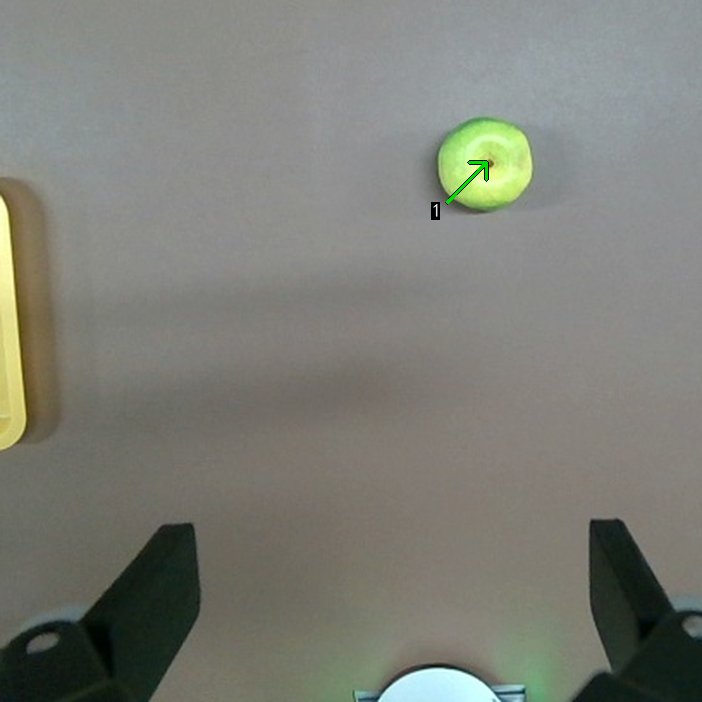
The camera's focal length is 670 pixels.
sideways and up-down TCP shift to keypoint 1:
Right: 55mm; up: 121mm.
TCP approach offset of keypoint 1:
409mm.
